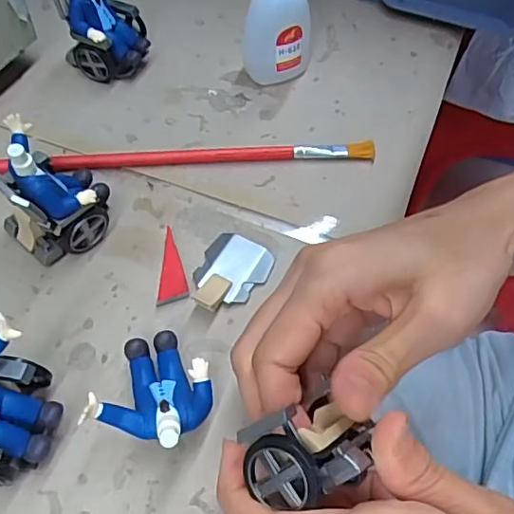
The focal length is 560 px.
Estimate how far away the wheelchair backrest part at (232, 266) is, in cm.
29.1
